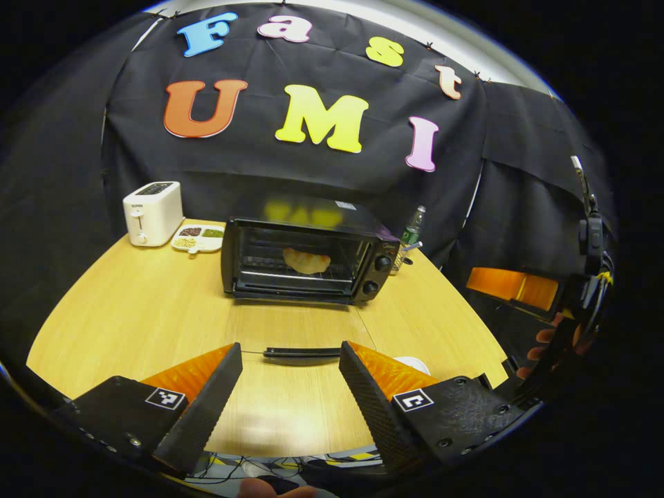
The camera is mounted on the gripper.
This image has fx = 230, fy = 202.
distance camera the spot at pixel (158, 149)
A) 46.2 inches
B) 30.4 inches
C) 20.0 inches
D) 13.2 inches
C) 20.0 inches
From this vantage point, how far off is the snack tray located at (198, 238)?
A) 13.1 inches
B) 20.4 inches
B) 20.4 inches
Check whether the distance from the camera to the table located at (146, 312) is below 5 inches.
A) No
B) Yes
A) No
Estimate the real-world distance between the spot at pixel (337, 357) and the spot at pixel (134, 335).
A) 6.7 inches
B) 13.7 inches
B) 13.7 inches
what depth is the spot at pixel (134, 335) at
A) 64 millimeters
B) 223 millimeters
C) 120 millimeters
B) 223 millimeters
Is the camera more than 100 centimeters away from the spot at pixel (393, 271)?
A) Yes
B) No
B) No
